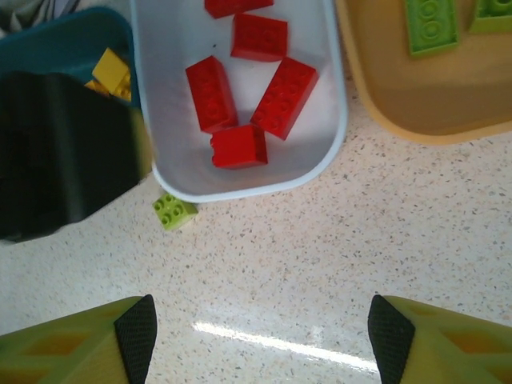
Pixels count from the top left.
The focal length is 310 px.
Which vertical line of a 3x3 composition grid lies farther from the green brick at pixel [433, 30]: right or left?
left
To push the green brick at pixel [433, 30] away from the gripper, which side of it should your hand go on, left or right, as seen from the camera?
left
